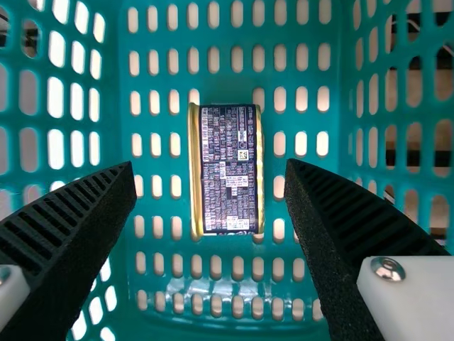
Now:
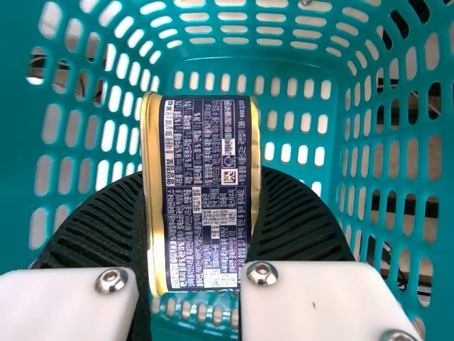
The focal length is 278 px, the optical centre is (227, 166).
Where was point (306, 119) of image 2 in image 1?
[303, 57]
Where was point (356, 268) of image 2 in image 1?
on the gripper
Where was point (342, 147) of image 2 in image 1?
[351, 84]
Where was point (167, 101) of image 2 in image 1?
moved
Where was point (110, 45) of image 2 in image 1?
out of view
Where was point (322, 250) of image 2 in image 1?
on the gripper
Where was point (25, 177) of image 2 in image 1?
out of view
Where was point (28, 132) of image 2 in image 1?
out of view
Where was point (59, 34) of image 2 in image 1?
out of view
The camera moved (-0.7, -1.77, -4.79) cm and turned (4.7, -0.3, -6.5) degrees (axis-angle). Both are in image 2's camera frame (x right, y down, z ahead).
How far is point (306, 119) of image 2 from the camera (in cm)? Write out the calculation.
Same point in image 1: (303, 57)
Lens distortion: small
With the camera's turn undone = (303, 57) rotated by (-4.7, 0.3, 6.5) degrees = (313, 91)
Disparity in y = 91 - 119 = -28 px
Pixels from centre = 91 - 166 = -75 px
Depth = (focal length * move down - pixels from centre * move ahead) / disparity = (278 * (-1.77) - (-75) * (-4.79)) / (-28) = (-492.06 - 359.25) / (-28) = -851.31 / (-28) = 30.4 cm
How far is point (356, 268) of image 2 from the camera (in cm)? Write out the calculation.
Same point in image 1: it moves with the camera, so can't triangulate
Estimated depth ~ 6.9 cm
